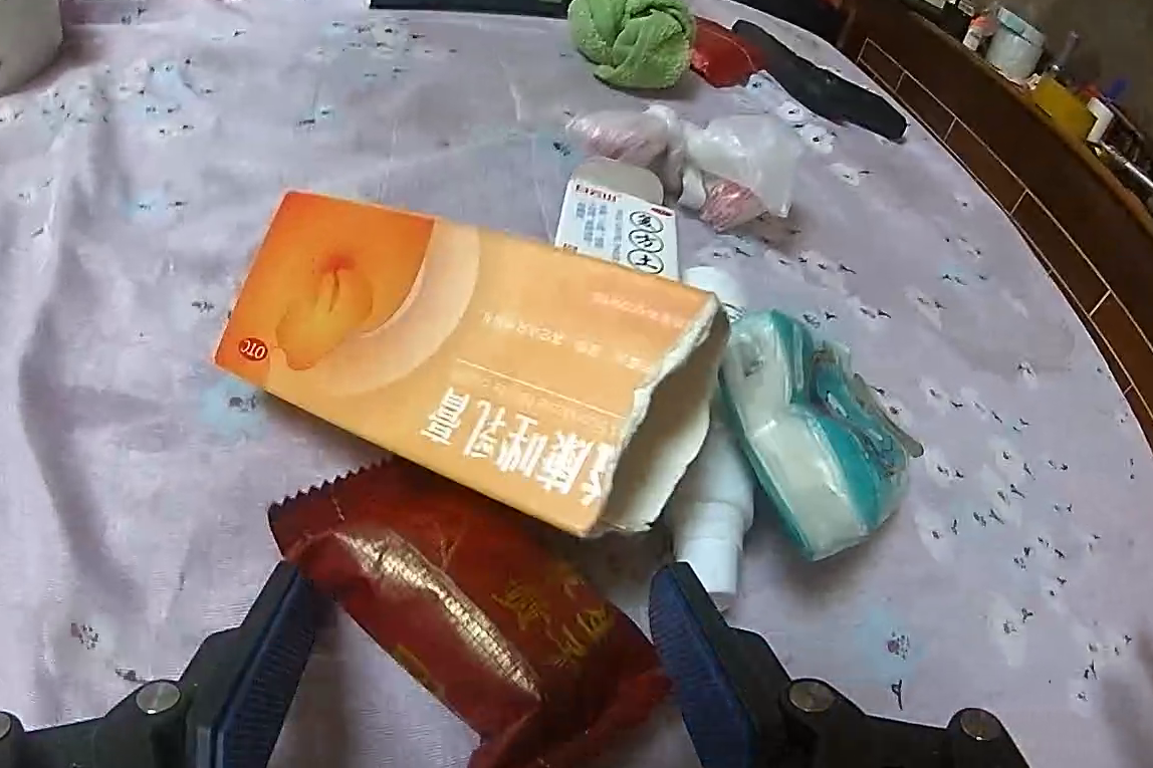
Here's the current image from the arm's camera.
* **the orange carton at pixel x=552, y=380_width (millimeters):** 45
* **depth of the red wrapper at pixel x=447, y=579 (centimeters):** 10.0
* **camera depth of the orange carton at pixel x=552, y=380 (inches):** 3.9
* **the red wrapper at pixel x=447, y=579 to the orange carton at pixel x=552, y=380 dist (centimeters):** 3.7
